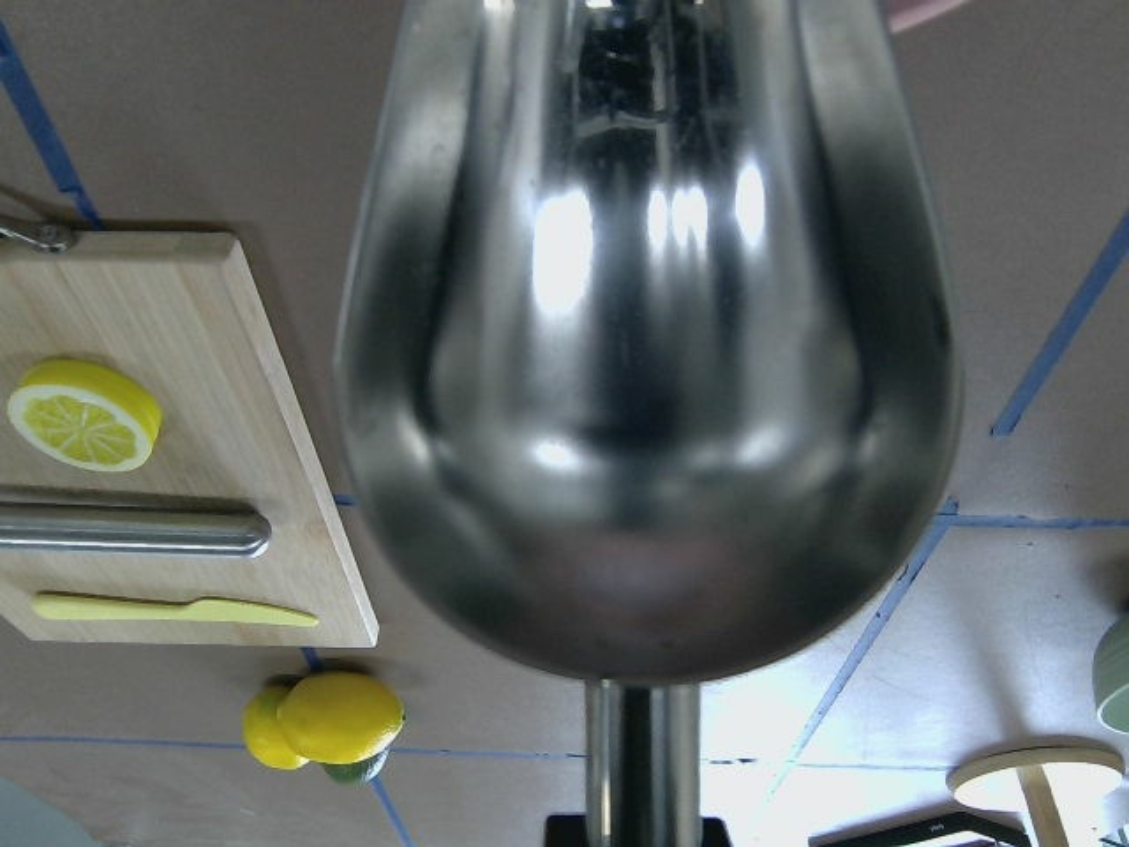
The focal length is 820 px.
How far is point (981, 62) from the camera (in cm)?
25.6
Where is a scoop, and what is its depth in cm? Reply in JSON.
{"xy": [648, 392], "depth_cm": 9.8}
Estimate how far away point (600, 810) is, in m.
0.109
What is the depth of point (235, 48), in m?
0.260
